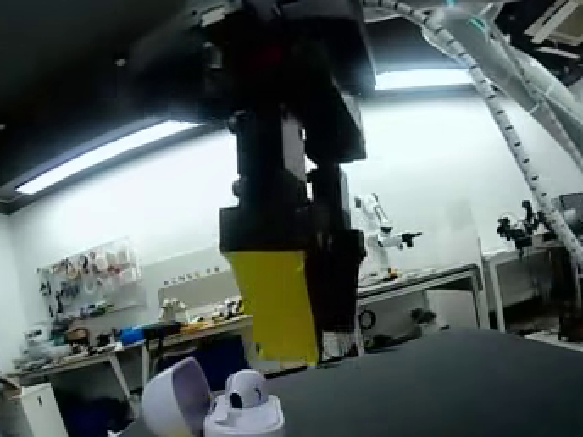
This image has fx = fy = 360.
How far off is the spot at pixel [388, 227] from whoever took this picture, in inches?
105.8

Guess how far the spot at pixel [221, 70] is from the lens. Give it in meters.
0.109

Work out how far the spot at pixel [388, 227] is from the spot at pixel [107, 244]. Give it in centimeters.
251.7

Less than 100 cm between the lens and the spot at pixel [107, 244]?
Nope

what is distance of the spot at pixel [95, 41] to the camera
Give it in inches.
97.6

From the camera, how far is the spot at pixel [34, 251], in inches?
122.2

